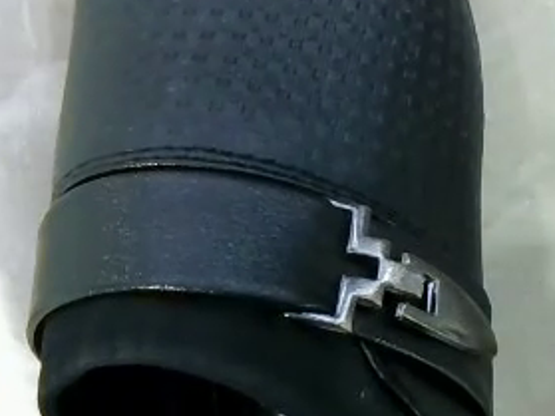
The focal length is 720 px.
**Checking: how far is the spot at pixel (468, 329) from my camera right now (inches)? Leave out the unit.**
4.7

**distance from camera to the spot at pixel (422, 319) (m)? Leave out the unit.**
0.110

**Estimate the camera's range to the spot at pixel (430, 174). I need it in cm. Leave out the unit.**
12.5

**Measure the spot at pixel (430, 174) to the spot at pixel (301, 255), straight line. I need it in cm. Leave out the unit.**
3.5

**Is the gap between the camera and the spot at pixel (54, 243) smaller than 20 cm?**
yes

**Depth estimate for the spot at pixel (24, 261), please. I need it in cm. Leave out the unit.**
19.6

